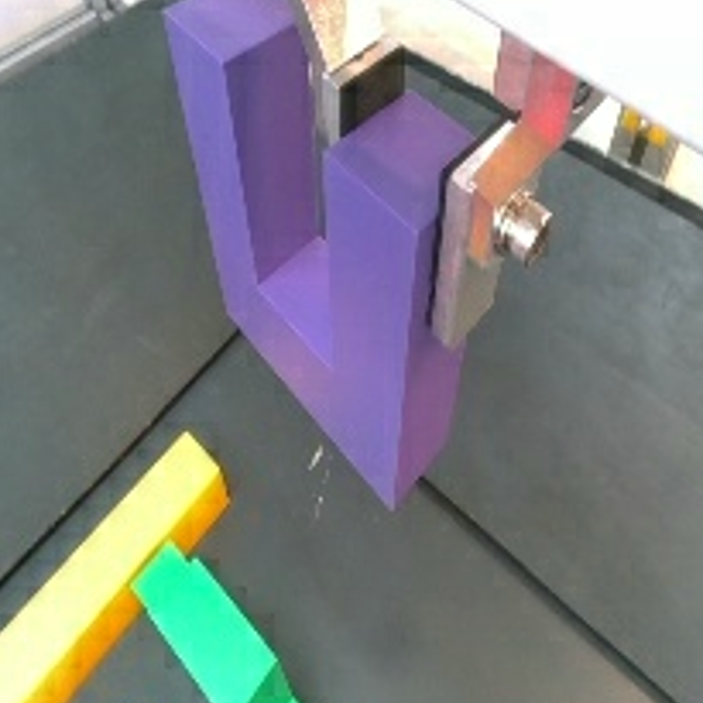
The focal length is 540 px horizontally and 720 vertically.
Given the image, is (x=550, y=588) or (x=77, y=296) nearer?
(x=550, y=588)

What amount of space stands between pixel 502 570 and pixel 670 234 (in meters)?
0.20

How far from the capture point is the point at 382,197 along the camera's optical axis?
127mm

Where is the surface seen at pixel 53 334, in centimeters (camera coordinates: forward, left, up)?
(39.9, 21.7, 0.9)

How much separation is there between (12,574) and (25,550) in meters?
0.02

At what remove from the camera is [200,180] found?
0.681 feet

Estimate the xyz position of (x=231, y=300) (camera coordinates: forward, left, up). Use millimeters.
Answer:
(240, 53, 17)

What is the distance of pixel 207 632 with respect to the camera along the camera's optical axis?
0.26 meters

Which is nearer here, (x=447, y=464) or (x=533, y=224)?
(x=533, y=224)

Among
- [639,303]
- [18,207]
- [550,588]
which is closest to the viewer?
[639,303]

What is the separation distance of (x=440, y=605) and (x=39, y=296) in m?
0.33

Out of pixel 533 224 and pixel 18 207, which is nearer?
pixel 533 224

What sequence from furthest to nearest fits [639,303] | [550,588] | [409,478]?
[550,588]
[639,303]
[409,478]

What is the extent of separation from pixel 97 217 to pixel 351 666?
0.31m

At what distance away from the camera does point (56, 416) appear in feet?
1.31

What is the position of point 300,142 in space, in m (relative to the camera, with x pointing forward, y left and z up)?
(0.192, 0.018, 0.055)

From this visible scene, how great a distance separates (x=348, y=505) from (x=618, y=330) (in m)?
0.21

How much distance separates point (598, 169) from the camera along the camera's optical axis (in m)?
0.34

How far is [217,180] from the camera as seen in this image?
0.20 metres

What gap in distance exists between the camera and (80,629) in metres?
0.33

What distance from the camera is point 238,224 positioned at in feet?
0.65

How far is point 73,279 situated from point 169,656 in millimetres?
217

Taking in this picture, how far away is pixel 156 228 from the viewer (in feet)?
1.45
